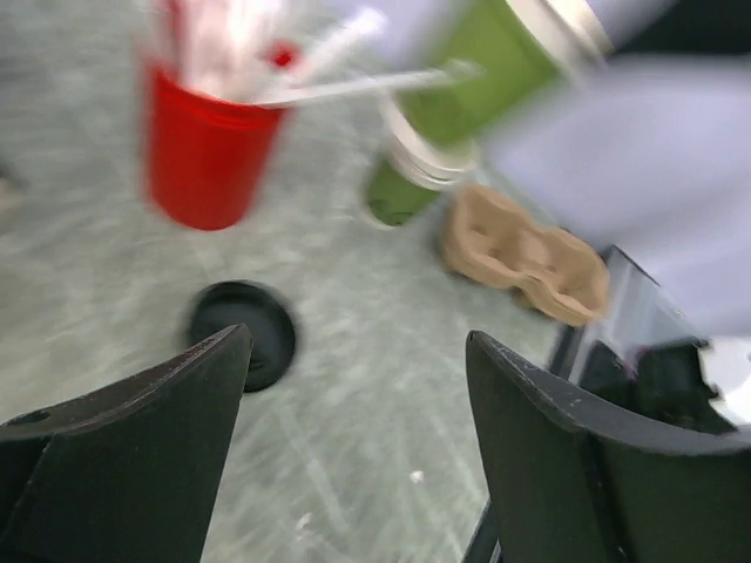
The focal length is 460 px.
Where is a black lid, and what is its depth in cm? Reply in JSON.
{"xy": [228, 304], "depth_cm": 37.5}
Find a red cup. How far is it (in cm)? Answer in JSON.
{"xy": [209, 146], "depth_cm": 32.4}
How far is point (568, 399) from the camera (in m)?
0.089
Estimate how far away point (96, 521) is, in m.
0.070
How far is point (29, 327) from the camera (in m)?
0.325
